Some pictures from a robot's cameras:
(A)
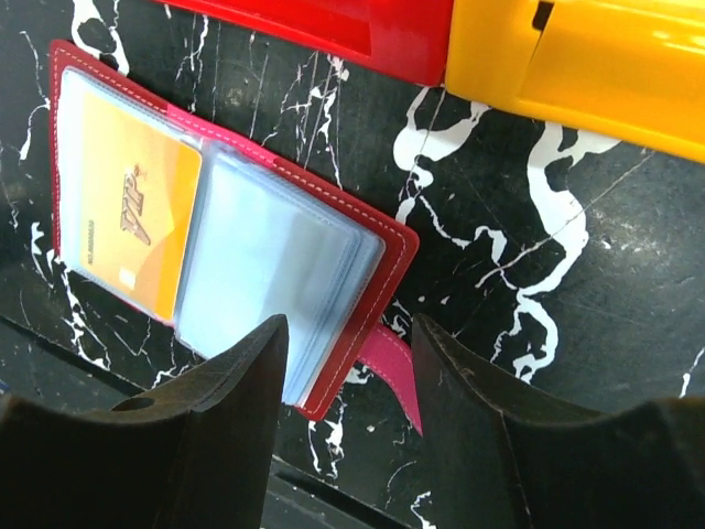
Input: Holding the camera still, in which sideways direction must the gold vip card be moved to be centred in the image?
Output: Right
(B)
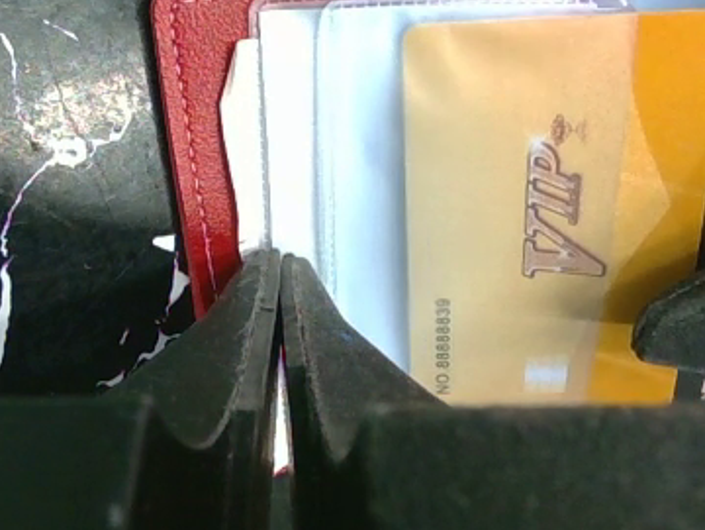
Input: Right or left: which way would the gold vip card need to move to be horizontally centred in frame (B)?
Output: Left
